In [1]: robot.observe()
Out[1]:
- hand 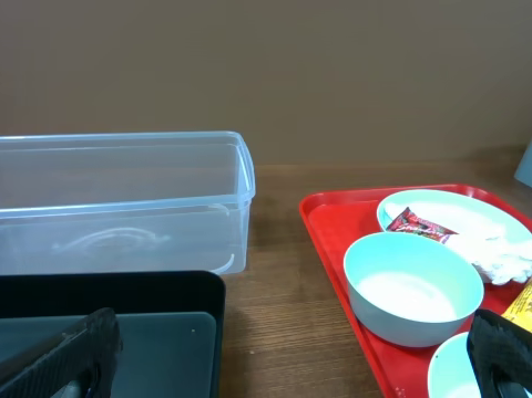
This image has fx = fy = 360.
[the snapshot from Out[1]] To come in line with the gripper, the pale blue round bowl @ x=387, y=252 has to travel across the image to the left.
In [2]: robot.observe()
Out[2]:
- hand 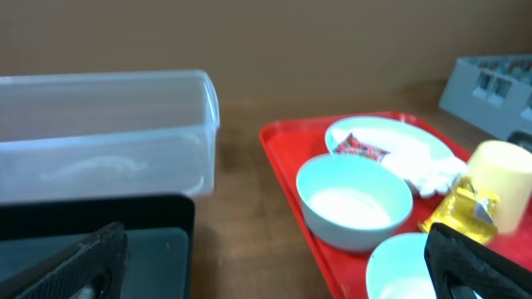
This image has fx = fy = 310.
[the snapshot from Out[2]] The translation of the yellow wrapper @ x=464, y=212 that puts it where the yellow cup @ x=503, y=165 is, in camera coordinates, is 4 centimetres right, 5 centimetres up and 0 centimetres back.
